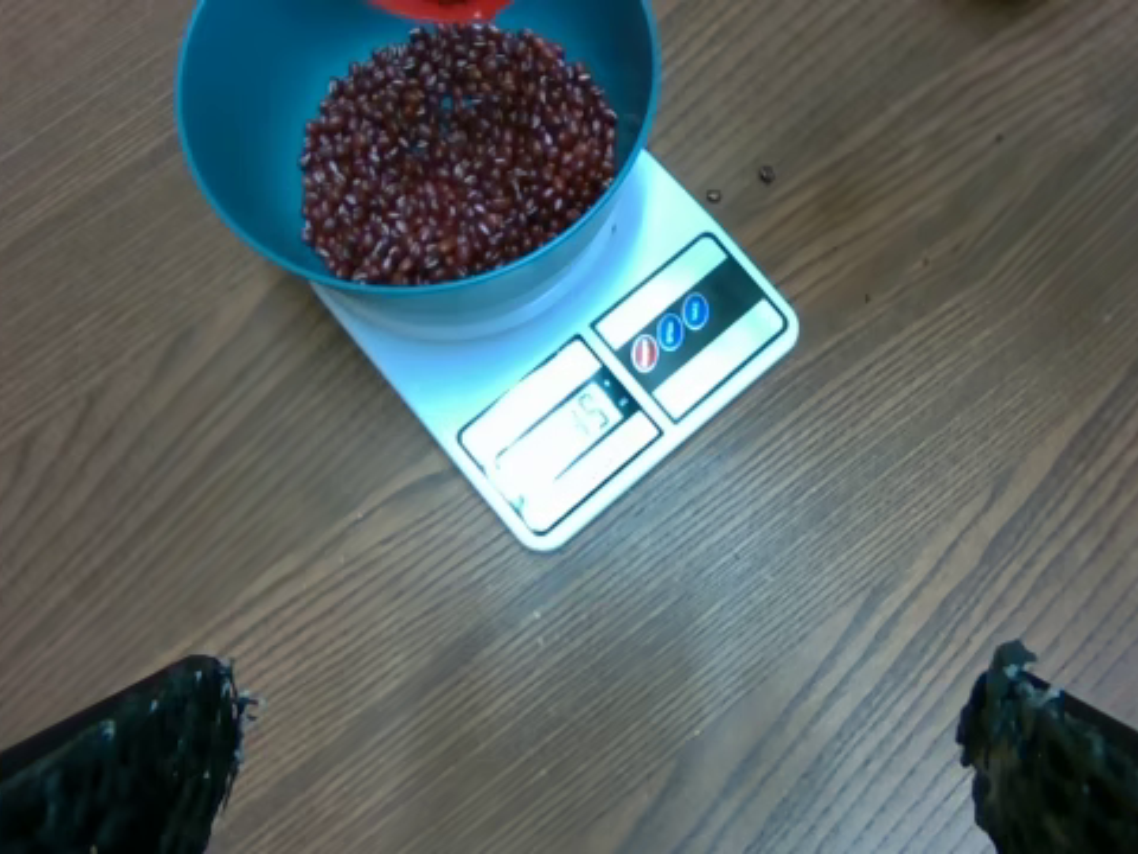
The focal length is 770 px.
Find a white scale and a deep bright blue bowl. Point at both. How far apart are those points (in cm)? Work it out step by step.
White scale: pixel (558, 390), depth ≈ 32.6 cm
Deep bright blue bowl: pixel (269, 48), depth ≈ 29.9 cm
Gap across the image ≈ 17.3 cm
Depth gap = 32.6 - 29.9 = 2.7 cm
Distance = sqrt(gap across the image^2 + depth gap^2) = sqrt(17.3^2 + 2.7^2) = 17.5 cm
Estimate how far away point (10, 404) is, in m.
0.352
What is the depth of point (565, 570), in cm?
32.9
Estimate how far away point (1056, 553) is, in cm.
32.7
